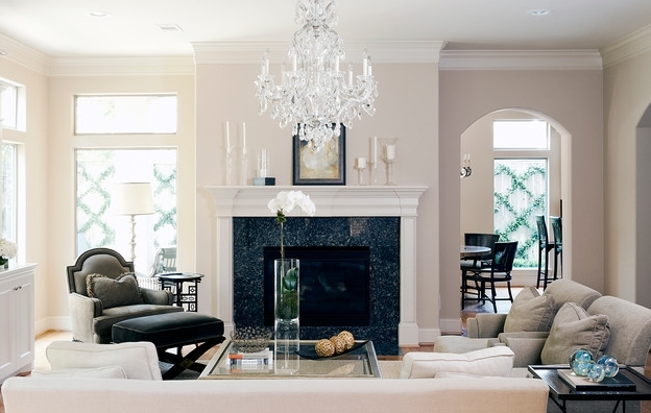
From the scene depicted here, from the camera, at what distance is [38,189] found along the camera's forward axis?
715 cm

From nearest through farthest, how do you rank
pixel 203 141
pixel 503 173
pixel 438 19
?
pixel 438 19
pixel 203 141
pixel 503 173

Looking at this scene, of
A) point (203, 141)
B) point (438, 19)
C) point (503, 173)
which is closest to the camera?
point (438, 19)

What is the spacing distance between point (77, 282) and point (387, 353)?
2742 millimetres

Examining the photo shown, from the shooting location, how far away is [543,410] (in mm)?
2591

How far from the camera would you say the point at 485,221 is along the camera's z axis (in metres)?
10.7

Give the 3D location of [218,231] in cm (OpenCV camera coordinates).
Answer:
(-101, 23, 665)

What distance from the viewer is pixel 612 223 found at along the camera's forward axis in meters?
6.87

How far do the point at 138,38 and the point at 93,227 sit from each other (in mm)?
2217

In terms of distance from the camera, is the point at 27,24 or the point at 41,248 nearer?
the point at 27,24

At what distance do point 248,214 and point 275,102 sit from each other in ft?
7.66

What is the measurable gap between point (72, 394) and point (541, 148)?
31.5ft

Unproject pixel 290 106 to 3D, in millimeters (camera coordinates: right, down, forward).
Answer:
(-209, -595, 4228)

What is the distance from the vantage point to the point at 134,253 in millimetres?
7031

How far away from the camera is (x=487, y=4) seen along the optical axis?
5.24 metres

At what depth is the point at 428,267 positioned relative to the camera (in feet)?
22.2

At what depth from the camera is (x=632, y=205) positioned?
21.1ft

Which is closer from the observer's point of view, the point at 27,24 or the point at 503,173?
the point at 27,24

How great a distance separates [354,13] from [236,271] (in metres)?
2.65

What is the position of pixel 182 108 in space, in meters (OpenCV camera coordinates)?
(-1.49, -1.01, 7.33)

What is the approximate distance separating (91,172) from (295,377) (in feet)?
14.3

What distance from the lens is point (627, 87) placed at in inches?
257

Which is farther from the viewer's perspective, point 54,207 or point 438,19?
point 54,207
